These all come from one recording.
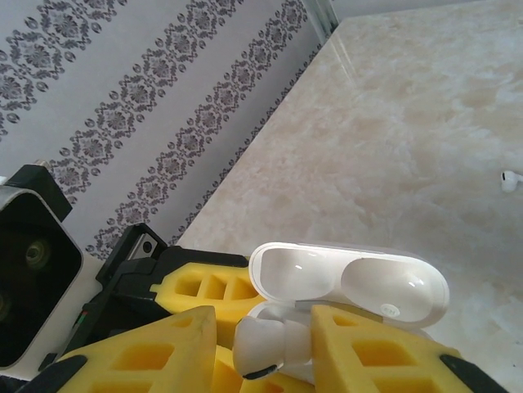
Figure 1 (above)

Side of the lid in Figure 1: right.
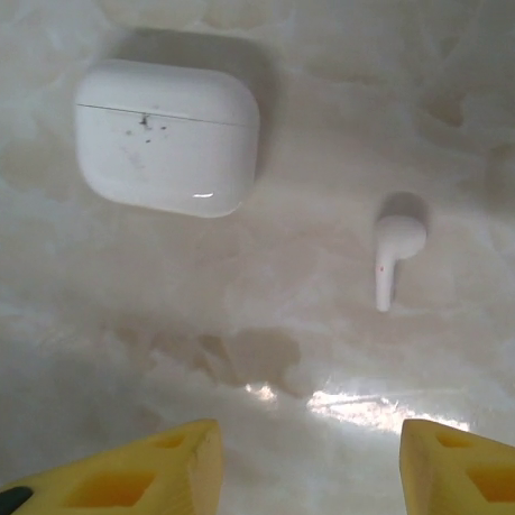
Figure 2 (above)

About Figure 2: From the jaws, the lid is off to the left as seen in the photo.
